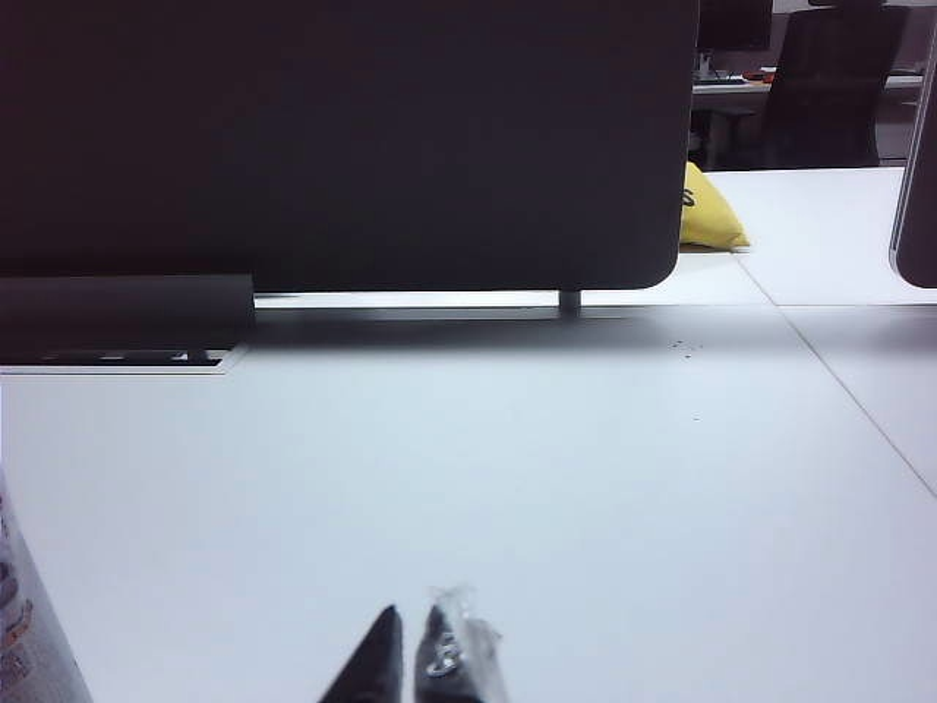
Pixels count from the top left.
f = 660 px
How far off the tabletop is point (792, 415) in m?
0.00 m

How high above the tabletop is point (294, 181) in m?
0.14 m

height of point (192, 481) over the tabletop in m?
0.00 m

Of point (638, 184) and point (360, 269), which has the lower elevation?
Point (360, 269)

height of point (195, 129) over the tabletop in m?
0.19 m

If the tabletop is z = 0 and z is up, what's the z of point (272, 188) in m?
0.13 m

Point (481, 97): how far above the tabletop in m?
0.21 m

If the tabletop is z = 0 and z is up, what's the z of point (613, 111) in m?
0.19 m

